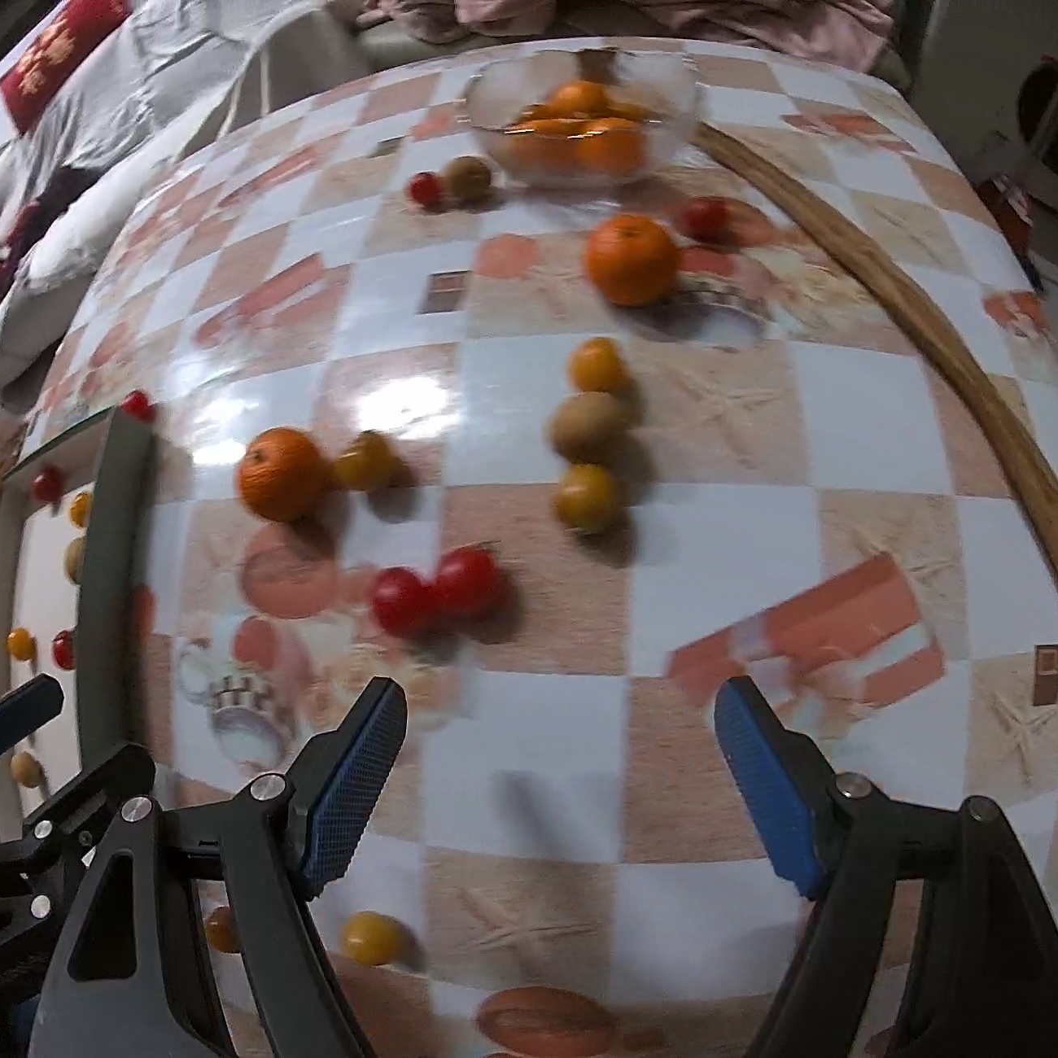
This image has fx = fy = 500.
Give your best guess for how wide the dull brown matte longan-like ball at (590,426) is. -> 2.5 centimeters.
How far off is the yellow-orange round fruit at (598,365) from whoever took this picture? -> 15.8 centimeters.
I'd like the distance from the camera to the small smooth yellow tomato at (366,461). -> 16.0 centimeters.
